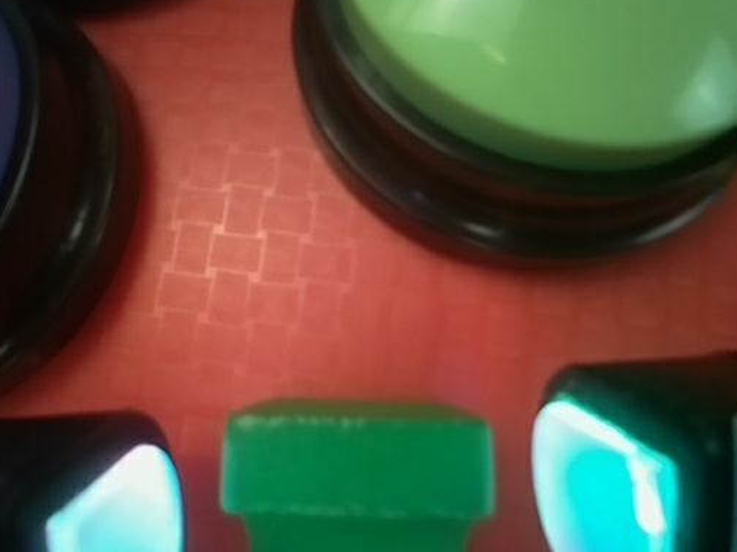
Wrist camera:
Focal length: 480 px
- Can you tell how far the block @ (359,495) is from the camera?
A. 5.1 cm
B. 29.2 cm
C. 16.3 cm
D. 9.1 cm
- A.
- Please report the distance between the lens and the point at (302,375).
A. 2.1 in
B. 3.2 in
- B.
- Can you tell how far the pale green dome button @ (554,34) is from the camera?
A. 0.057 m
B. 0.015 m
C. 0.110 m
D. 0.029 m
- A.
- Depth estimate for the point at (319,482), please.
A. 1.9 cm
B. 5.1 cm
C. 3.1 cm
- B.
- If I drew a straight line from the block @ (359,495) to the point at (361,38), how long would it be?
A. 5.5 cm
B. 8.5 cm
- A.
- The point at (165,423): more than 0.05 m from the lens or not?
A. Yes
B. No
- A.
